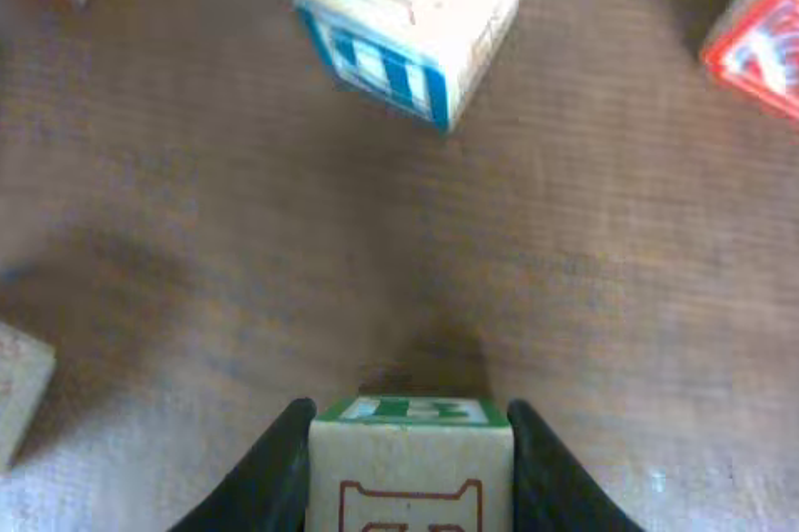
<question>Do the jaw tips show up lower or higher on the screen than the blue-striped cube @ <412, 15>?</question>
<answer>In the photo, the jaw tips appear lower than the blue-striped cube @ <412, 15>.</answer>
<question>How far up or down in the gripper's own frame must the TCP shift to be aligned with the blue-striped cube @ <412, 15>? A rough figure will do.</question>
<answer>You'd move 0.07 metres up.</answer>
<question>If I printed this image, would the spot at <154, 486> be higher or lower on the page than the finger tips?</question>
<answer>The spot at <154, 486> is lower in the image.</answer>
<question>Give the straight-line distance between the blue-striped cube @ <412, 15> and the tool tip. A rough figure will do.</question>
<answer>Estimated at 0.07 metres.</answer>
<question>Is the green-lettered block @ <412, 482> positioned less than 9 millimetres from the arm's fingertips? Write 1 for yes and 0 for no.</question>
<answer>0</answer>
